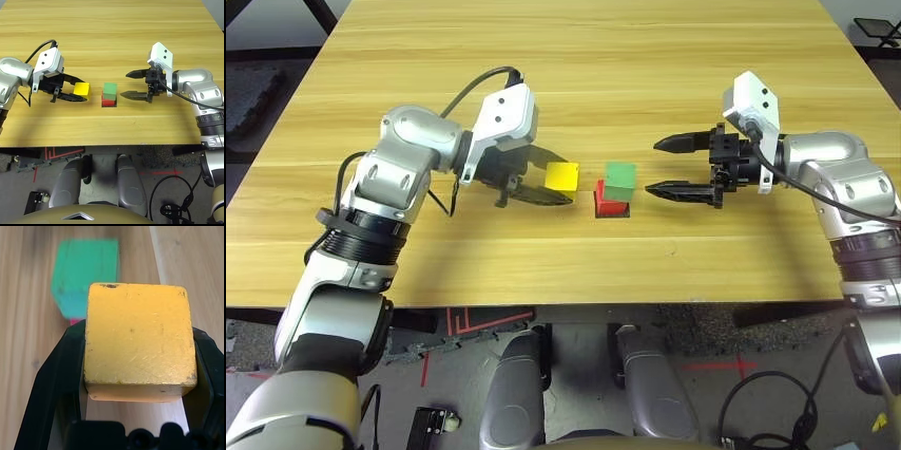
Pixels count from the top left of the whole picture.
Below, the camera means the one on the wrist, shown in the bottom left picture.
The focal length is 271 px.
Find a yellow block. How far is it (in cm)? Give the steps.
Location: (140, 340)
Edge pixels: (85, 341), (194, 344)
Span in pixels = √((194 - 85)² + (344 - 341)²) = 109 px
True span ≈ 3.7 cm
Depth = focal length × true span / span in pixels = 271 × 3.7 / 109 = 9.2 cm
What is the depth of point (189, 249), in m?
0.266
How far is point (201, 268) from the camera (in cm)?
25.5
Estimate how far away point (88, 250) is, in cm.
16.9
